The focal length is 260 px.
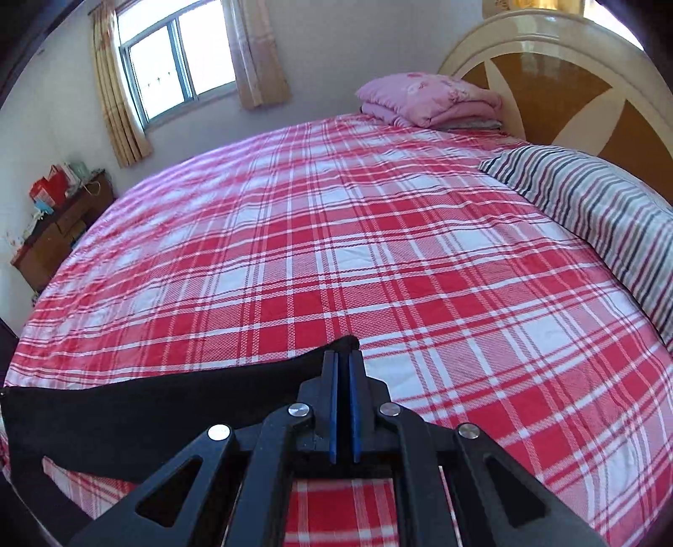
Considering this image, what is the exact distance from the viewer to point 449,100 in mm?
616

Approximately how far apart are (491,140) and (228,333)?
85.4 cm

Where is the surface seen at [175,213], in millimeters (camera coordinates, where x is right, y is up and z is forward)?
(-427, 200, 556)

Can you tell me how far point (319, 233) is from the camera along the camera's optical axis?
14.63 inches

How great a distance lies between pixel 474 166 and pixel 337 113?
1.651 m

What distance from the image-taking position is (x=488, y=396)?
6.74 inches

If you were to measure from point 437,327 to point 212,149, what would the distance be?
7.392 ft

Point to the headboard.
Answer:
[547, 55]

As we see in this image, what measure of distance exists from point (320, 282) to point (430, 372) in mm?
162

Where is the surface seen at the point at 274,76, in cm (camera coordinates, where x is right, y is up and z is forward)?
(-46.3, 153.5, 134.8)

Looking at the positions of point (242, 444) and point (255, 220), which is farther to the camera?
point (255, 220)

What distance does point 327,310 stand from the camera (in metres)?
0.275

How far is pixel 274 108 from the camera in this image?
1.596 m

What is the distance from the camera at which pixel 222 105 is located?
1515 millimetres

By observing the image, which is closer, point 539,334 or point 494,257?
point 539,334

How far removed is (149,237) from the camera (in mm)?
495

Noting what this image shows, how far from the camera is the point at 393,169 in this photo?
1.604 feet

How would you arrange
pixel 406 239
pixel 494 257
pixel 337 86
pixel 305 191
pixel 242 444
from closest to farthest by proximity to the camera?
pixel 242 444 → pixel 494 257 → pixel 406 239 → pixel 305 191 → pixel 337 86
